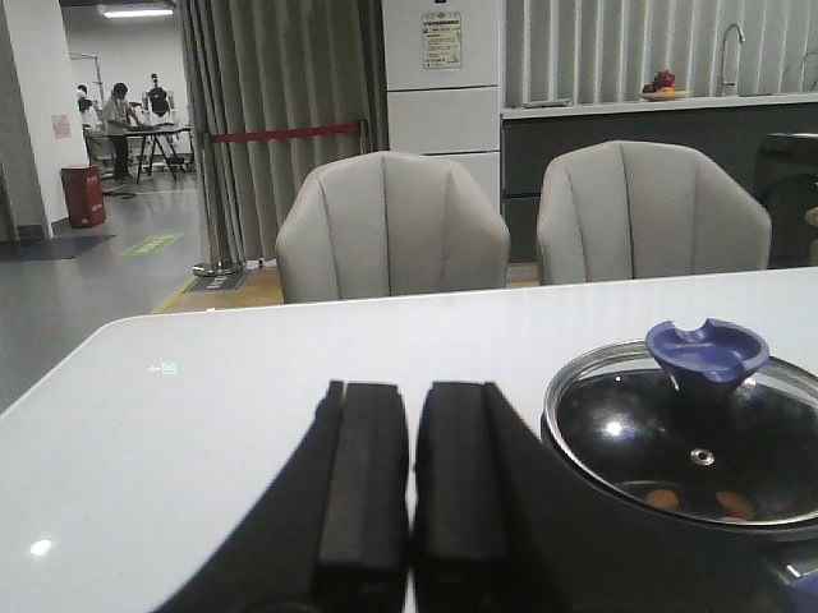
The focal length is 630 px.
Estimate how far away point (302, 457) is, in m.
0.097
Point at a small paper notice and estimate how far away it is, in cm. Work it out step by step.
Position in the image: (441, 28)
Endpoints: (422, 40), (462, 40)
Apparent size = 462 - 422 = 40 px
Real size ≈ 19.1 cm
Distance from the camera = focal length * real size / apparent size = 630 * 19.1 / 40 = 300.8 cm
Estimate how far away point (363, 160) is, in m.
1.377
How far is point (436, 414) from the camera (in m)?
0.112
